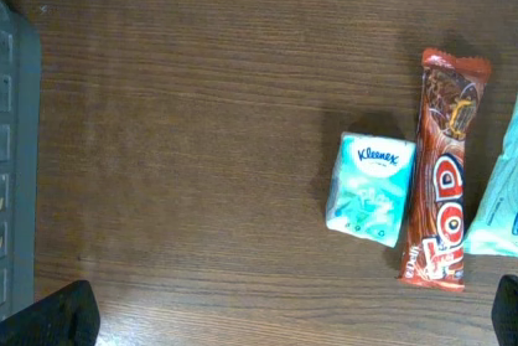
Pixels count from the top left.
width of the small light-blue tissue packet at (x=369, y=186) in scene - 2.2 inches.
the long red-brown chocolate bar wrapper at (x=455, y=76) distance from viewpoint - 11.2 inches.
